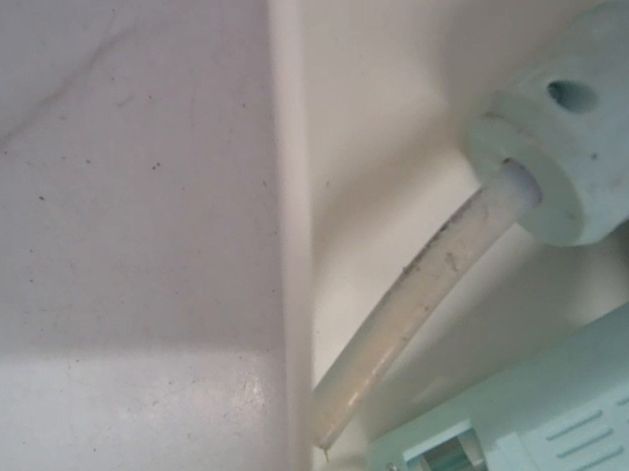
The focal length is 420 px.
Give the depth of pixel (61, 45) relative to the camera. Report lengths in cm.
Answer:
9.7 centimetres.
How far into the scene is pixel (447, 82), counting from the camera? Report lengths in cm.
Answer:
11.0 centimetres.
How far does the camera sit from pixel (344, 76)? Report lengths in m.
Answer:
0.107 metres.
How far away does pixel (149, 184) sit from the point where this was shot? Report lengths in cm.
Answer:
10.7 centimetres.
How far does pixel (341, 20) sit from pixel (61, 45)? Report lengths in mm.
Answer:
66 millimetres.
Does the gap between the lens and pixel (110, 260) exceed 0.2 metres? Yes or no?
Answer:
No.
